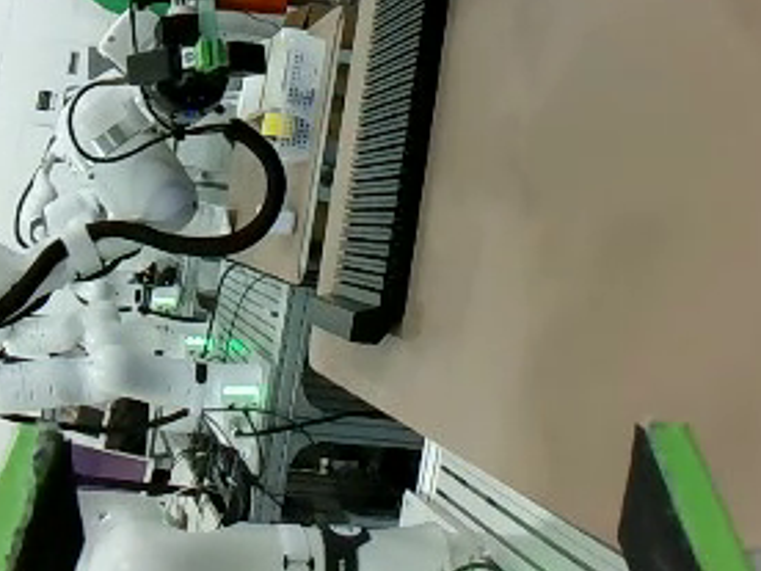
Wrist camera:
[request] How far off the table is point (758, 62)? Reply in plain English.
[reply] Measured up from the table, point (758, 62) is at 0 centimetres.
